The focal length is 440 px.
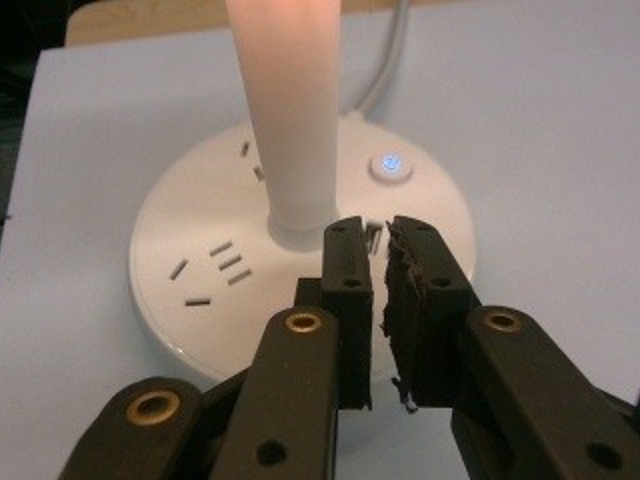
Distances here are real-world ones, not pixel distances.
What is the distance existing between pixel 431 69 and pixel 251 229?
0.164 metres

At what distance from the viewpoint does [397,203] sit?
15.4cm

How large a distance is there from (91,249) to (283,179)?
108mm

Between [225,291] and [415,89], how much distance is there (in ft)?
0.541

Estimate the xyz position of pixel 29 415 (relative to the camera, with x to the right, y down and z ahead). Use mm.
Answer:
(-96, 58, 146)

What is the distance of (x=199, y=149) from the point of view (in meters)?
0.171

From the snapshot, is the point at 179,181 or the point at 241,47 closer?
the point at 241,47

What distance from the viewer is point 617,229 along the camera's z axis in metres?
0.182

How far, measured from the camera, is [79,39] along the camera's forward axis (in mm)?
311

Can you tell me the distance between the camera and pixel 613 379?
146mm

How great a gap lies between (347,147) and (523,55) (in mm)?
158

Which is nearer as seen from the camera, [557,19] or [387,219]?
[387,219]

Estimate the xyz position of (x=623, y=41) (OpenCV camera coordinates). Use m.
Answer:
(0.189, -0.124, 0.261)

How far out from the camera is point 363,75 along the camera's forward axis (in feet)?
0.801

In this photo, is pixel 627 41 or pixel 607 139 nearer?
pixel 607 139

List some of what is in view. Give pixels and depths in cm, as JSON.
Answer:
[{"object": "blue-lit button", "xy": [389, 165], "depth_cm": 16.1}]

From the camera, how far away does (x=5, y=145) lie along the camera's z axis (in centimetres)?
114.5

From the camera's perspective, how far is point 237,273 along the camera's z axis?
0.450 ft
